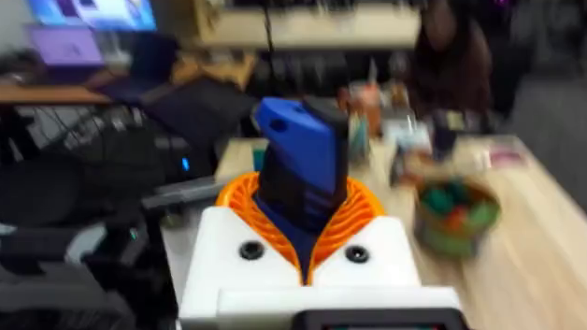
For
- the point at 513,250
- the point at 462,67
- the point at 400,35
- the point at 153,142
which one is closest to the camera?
the point at 513,250

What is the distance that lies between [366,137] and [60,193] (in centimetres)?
145.9

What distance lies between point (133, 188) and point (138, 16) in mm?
1087

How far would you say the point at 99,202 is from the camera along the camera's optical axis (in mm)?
2217

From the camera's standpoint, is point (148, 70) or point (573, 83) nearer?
point (148, 70)

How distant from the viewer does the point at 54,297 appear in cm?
44.4

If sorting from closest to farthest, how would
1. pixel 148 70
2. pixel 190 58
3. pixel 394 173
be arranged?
1. pixel 394 173
2. pixel 148 70
3. pixel 190 58

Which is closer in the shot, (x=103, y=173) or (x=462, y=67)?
(x=462, y=67)

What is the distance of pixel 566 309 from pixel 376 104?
617 millimetres

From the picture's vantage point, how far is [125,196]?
2242 mm

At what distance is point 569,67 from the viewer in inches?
125.74

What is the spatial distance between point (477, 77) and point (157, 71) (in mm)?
1605

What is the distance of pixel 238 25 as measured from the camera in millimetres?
2920

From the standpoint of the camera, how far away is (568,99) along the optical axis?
106.35 inches

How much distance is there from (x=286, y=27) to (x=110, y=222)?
2.603 meters

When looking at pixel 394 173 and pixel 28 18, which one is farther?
pixel 28 18

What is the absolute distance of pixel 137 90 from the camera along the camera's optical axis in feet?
5.457

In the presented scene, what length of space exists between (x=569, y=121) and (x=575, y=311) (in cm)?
253.3

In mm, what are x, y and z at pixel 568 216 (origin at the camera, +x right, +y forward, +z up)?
(546, 672, -102)

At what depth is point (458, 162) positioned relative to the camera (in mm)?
839

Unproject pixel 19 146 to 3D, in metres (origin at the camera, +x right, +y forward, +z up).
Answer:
(-1.791, 2.255, 0.123)

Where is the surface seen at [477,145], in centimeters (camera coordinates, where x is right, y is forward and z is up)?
(48.7, 89.9, 5.2)

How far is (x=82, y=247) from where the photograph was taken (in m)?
0.403
